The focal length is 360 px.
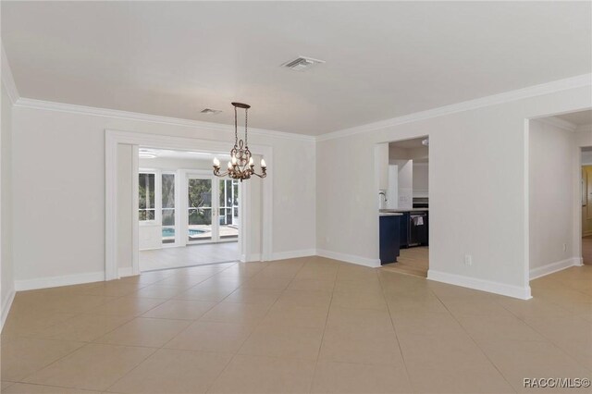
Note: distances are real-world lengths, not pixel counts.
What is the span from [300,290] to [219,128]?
3.22 m

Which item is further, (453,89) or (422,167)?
(422,167)

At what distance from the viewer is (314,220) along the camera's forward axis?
7492mm

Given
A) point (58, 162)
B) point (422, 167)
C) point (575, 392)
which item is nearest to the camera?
point (575, 392)

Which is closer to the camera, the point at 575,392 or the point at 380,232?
the point at 575,392

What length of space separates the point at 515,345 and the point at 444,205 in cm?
243

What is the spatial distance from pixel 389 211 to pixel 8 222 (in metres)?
6.94

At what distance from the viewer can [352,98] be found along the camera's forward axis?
4.58 m

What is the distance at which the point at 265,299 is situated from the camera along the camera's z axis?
4340mm

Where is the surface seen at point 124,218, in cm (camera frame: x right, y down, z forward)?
(-269, 34, 562)

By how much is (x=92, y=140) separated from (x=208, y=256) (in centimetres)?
340

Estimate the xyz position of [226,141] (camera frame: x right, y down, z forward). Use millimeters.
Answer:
(-1239, -976, 6371)

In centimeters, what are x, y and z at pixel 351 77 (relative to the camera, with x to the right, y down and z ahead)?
(59, -126, 377)

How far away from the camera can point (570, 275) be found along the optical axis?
18.1ft

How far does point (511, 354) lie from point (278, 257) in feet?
15.2

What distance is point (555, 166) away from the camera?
5883 millimetres

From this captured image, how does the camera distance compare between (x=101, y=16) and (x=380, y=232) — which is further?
(x=380, y=232)

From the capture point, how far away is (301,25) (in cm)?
262

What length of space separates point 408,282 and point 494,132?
7.58ft

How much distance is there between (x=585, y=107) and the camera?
3.78 metres

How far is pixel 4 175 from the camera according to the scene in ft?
12.7

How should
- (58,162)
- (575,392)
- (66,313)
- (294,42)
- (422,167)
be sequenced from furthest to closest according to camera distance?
(422,167)
(58,162)
(66,313)
(294,42)
(575,392)

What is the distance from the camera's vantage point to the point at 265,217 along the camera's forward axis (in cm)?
682
